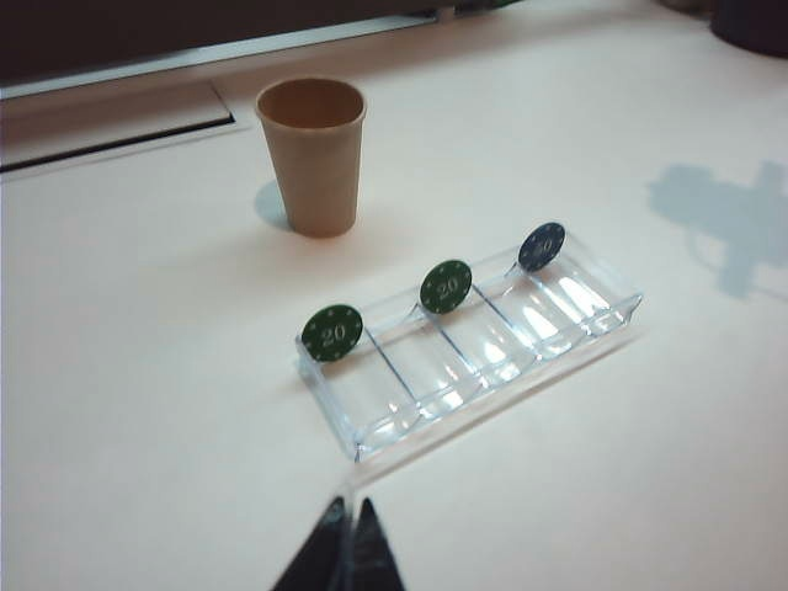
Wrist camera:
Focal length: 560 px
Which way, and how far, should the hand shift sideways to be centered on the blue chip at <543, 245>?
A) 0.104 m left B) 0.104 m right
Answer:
B
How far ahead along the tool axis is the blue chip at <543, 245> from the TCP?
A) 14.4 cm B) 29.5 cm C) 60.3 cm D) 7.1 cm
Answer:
B
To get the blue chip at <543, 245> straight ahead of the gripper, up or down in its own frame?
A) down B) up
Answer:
A
